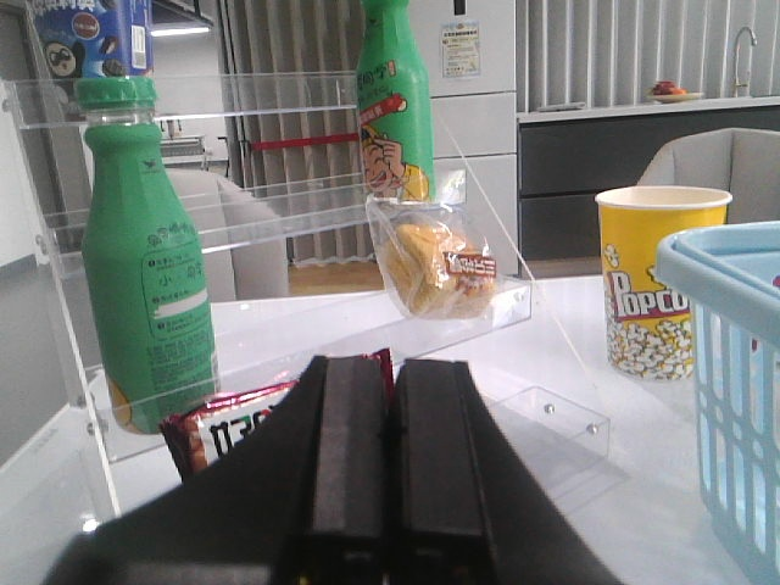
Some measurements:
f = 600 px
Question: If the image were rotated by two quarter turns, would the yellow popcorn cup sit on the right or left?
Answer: left

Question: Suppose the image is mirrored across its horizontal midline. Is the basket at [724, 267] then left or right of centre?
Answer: right

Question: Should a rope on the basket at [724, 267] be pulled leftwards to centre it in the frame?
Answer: yes

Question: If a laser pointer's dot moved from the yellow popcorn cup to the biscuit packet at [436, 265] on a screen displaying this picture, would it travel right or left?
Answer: left

